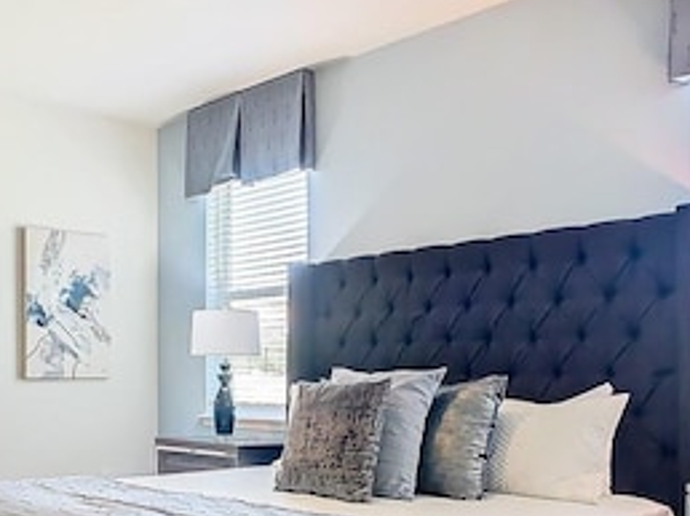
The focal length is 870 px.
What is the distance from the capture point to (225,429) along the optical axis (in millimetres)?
4542

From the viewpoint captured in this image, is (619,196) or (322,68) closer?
(619,196)

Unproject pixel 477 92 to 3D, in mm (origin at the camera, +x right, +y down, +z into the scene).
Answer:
(551, -698, 4051)

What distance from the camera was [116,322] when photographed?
5.24 m

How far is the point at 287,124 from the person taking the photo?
4.68m

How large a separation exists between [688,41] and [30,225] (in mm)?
3381

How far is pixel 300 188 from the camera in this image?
4.79 m

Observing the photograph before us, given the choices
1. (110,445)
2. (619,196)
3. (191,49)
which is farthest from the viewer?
(110,445)

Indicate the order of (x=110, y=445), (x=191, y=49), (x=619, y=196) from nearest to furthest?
(x=619, y=196) → (x=191, y=49) → (x=110, y=445)

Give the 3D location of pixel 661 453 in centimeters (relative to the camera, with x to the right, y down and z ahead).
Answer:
(109, 69, 313)

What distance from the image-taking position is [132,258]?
17.6ft

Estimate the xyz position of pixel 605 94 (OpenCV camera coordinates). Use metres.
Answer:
(0.98, -0.61, 3.67)

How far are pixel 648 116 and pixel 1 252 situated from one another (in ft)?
10.8

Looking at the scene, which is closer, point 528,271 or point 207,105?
point 528,271

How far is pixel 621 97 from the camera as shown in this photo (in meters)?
3.63

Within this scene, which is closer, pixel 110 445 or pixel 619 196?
pixel 619 196

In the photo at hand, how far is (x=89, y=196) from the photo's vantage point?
17.0ft

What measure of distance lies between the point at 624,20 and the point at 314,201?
1689 mm

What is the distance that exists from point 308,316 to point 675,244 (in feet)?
5.85

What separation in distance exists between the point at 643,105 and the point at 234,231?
2.38 meters

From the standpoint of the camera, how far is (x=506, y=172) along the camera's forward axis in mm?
3924

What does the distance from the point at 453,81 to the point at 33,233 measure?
7.99ft

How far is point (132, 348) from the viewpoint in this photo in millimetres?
5308
